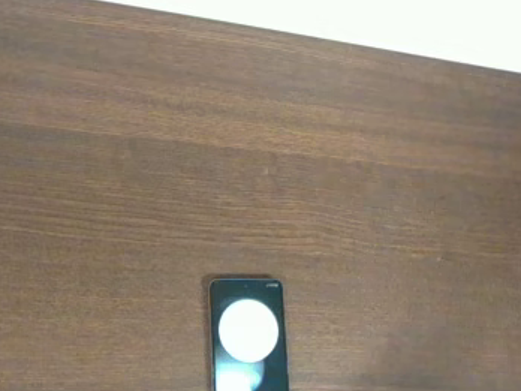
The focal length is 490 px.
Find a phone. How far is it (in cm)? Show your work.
Location: (247, 327)
Edges: (213, 373), (286, 370)
Apparent size = √((286 − 213)² + (373 − 370)²) = 73 px
Real size ≈ 6.9 cm
Distance from the camera = focal length × real size / apparent size = 490 × 6.9 / 73 = 46.3 cm
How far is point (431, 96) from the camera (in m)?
0.570
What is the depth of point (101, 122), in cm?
46.8
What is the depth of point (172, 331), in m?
0.439
